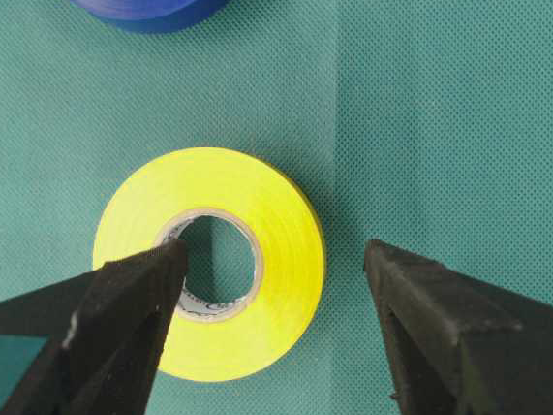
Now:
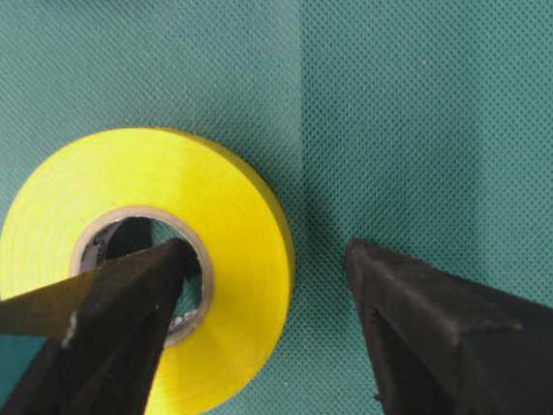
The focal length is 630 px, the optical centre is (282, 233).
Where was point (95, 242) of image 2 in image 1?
[169, 237]
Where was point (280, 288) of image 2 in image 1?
[316, 274]
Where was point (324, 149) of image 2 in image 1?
[353, 169]
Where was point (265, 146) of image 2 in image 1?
[306, 166]
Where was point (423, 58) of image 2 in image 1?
[432, 100]
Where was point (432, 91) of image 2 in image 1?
[439, 126]
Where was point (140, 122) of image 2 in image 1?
[208, 145]
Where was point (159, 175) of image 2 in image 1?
[225, 184]
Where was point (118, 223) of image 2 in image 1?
[190, 221]
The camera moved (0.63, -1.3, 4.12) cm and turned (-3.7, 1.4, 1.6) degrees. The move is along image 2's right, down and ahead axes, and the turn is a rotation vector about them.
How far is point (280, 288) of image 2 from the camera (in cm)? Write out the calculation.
In image 1: (316, 274)
Lens distortion: small
Without the rotation = (316, 274) rotated by (3.7, -1.4, -1.6) degrees = (301, 232)
Disparity in y = 232 - 288 = -56 px
Pixels from centre = 232 - 233 = -1 px
Depth = (focal length × move down - pixels from centre × move ahead) / disparity = (630 × (-1.3) - (-1) × 4.12) / (-56) = (-819 - (-4.12)) / (-56) = -814.88 / (-56) = 14.6 cm
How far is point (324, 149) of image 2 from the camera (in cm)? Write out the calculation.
In image 1: (353, 169)
Lens distortion: small
Without the rotation = (353, 169) rotated by (3.7, -1.4, -1.6) degrees = (336, 126)
Disparity in y = 126 - 149 = -23 px
Pixels from centre = 126 - 233 = -107 px
Depth = (focal length × move down - pixels from centre × move ahead) / disparity = (630 × (-1.3) - (-107) × 4.12) / (-23) = (-819 - (-440.84)) / (-23) = -378.16 / (-23) = 16.4 cm
